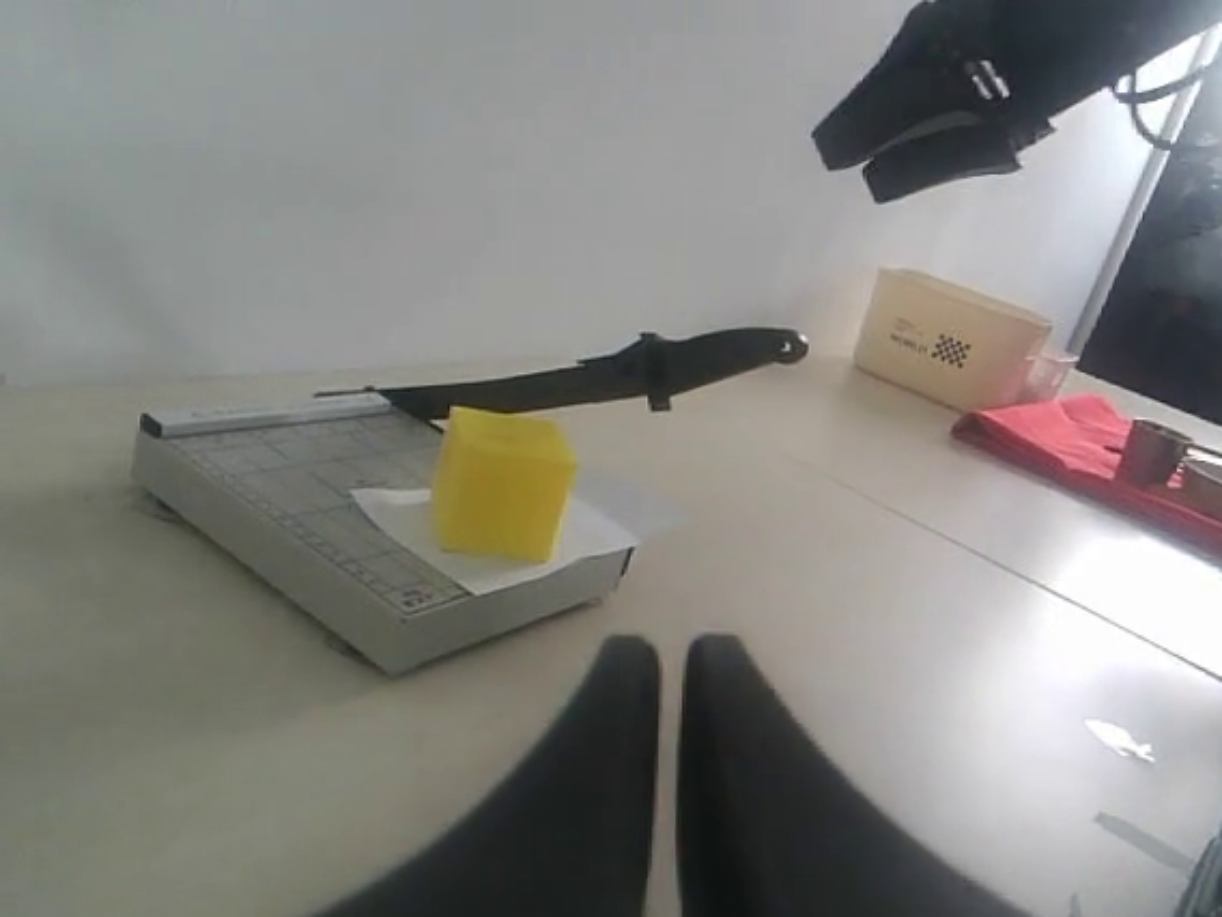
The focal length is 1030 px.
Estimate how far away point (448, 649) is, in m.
0.521
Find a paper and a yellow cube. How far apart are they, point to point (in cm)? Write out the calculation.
Paper: pixel (590, 532), depth ≈ 62.1 cm
Yellow cube: pixel (504, 472), depth ≈ 54.5 cm
Gap in the image plane ≈ 5.3 cm
Depth gap = 62.1 − 54.5 = 7.6 cm
Distance = √(gap in the image plane² + depth gap²) = √(5.3² + 7.6²) = 9.3 cm
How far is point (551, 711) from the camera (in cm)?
51.7
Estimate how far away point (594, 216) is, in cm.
102.8
